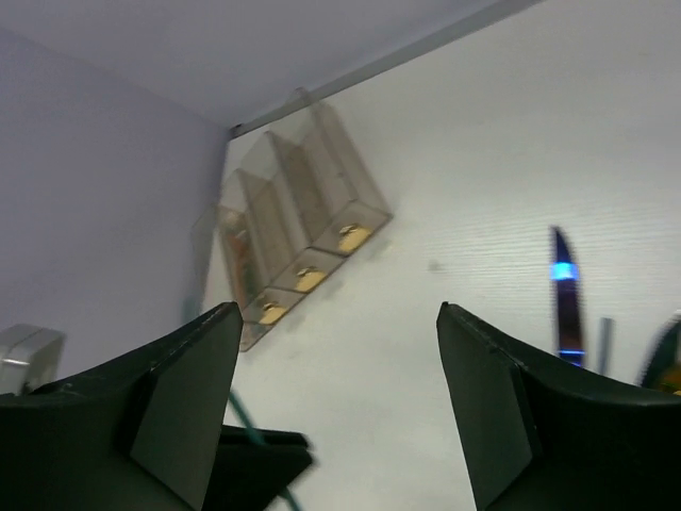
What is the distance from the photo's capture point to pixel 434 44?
19.14 inches

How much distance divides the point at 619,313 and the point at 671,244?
5.8cm

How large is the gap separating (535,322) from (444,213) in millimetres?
140

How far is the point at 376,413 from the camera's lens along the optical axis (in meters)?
0.435

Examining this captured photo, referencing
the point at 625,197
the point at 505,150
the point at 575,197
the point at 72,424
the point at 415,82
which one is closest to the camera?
the point at 72,424

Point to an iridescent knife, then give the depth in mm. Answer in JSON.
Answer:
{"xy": [566, 298], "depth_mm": 327}

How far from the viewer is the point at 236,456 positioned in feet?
0.774

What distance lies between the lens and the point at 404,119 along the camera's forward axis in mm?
491

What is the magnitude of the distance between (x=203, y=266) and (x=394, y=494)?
0.534 meters

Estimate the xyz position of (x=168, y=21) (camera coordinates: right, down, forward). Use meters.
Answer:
(-0.218, -0.301, 0.538)

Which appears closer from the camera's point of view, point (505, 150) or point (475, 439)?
point (475, 439)

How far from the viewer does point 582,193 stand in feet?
1.102

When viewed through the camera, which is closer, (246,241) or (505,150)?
(505,150)

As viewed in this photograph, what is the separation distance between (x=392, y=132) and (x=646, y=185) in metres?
0.272

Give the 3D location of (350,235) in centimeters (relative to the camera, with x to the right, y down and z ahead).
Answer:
(1.5, -2.0, 46.2)

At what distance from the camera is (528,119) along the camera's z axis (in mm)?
382

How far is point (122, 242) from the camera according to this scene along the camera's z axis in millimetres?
693

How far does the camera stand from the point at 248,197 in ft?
2.108
